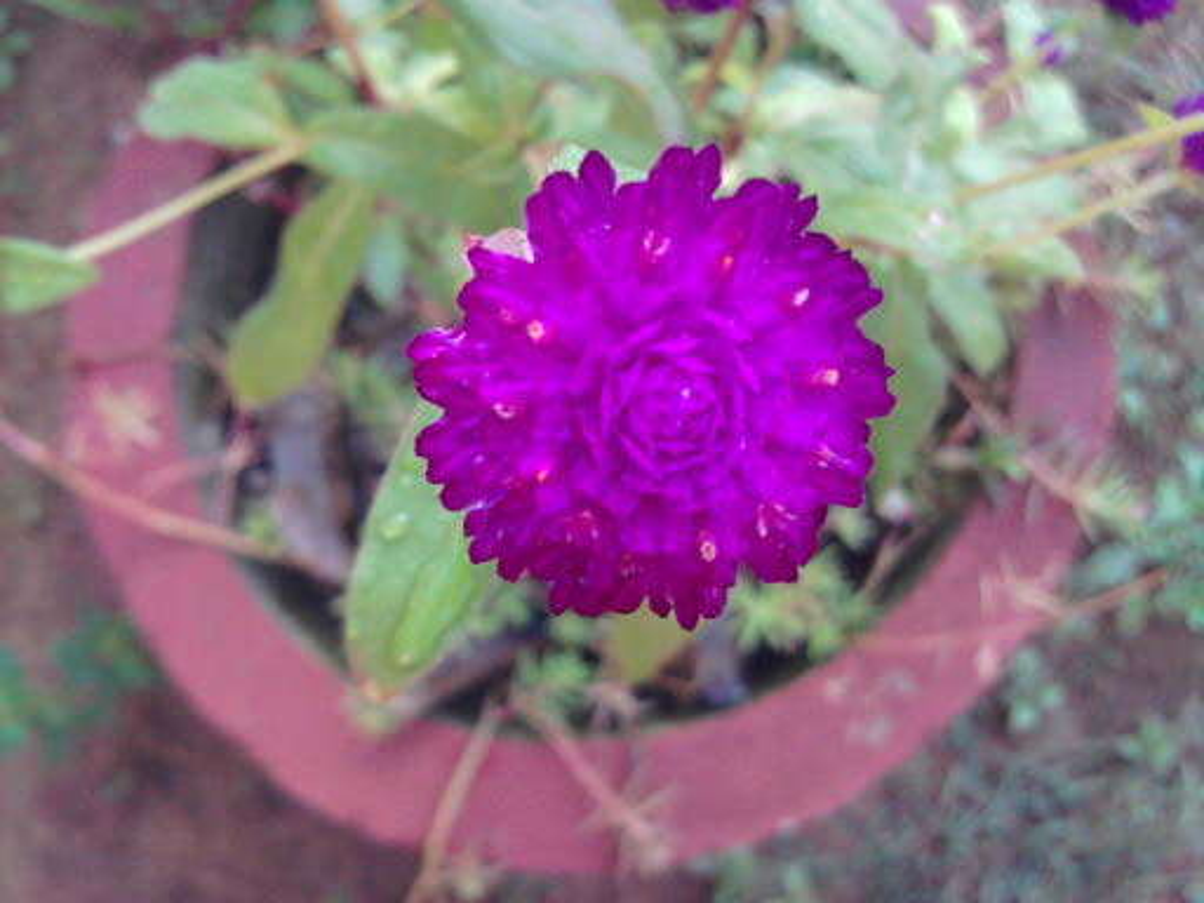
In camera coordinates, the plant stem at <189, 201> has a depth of 29 cm.
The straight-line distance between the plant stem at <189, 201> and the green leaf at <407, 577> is 8 cm.
